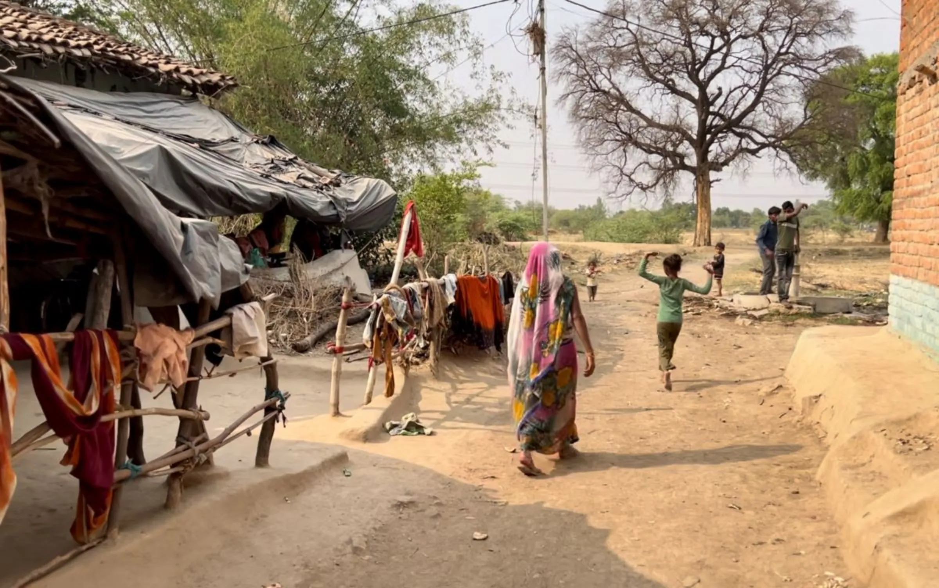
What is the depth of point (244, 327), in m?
4.664
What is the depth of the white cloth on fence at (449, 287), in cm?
896.1
